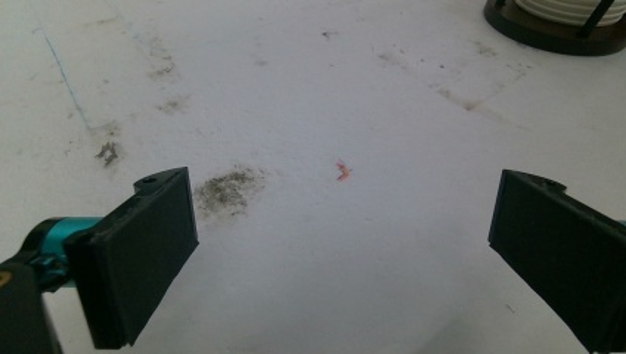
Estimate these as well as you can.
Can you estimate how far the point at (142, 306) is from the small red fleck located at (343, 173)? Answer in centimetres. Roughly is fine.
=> Roughly 10 centimetres.
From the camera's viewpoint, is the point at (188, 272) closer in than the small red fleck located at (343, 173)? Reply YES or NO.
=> YES
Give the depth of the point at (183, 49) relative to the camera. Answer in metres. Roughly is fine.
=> Roughly 0.23 metres from the viewpoint.
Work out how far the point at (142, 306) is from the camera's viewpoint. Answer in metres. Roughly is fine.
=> Roughly 0.07 metres.
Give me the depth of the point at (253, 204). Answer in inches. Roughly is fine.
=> Close to 6 inches.
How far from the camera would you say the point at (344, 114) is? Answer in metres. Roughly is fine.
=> 0.18 metres.
